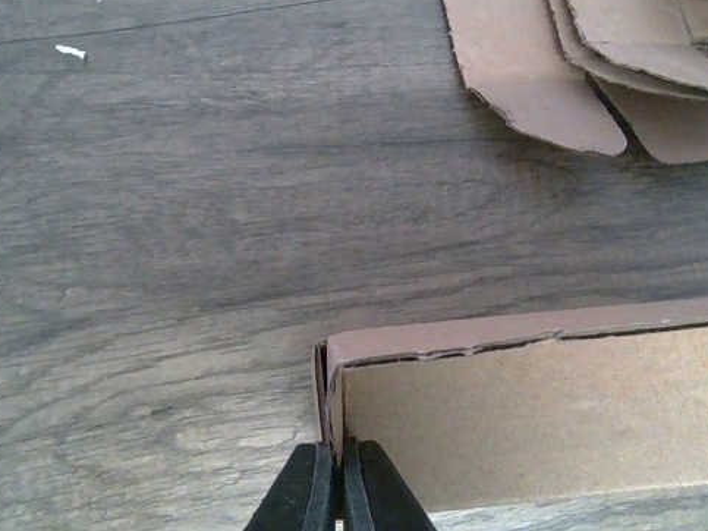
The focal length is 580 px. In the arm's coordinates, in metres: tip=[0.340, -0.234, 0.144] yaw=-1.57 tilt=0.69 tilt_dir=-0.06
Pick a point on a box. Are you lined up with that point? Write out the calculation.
Box: at (550, 405)
Going straight down, the gripper lands at: (322, 442)
Error right in the image ≈ 0.038 m
Error up in the image ≈ 0.011 m
Image right, in the arm's axes = (cos(yaw), sin(yaw)) = (cos(-1.57), sin(-1.57)) = (0.001, -1.000)
Image up, in the arm's axes = (-sin(yaw), cos(yaw)) = (1.000, 0.001)
Move = error right × image right + error up × image up = 0.038 × (0.001, -1.000) + 0.011 × (1.000, 0.001) = (0.011, -0.038) m
Goal = tip + move = (0.340, -0.234) + (0.011, -0.038) = (0.351, -0.272) m
Length of the move = √(0.011² + (-0.038)²) = 0.040 m
Lined up (within 0.02 m)? 0.040 ≥ 0.02, so no
